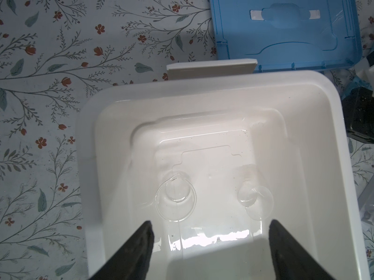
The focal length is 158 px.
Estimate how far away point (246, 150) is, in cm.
31.7
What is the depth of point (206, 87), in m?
0.14
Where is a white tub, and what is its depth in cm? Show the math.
Position in the image: (112, 157)
Edges: (83, 196), (352, 172)
Apparent size = sqrt((352 - 83)^2 + (196 - 172)^2) = 270 px
True size: about 23.6 cm
Distance = focal length * true size / apparent size = 158 * 23.6 / 270 = 13.8 cm
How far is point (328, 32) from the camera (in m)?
0.36
